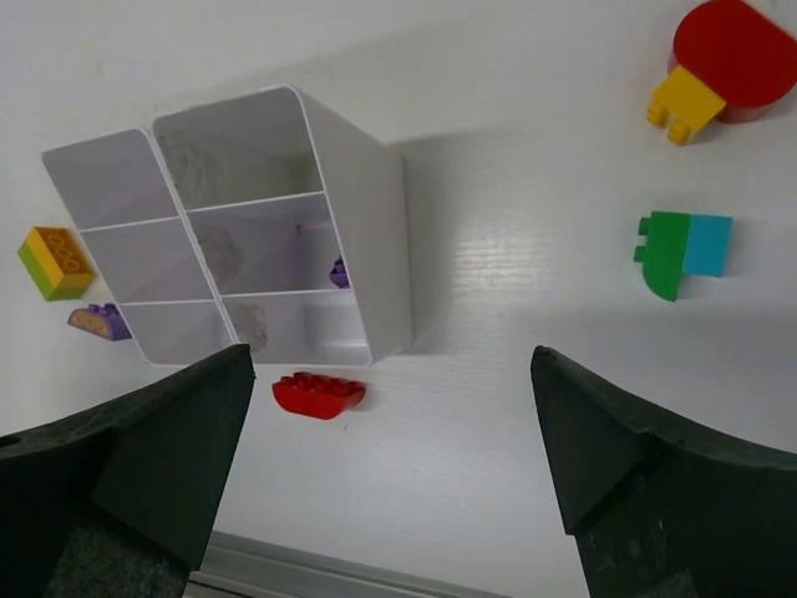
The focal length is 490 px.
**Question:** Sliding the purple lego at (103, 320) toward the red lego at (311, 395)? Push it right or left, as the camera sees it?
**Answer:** right

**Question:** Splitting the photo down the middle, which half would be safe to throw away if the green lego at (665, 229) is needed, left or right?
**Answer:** left

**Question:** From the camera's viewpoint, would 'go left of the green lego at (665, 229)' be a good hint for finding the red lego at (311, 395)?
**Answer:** yes

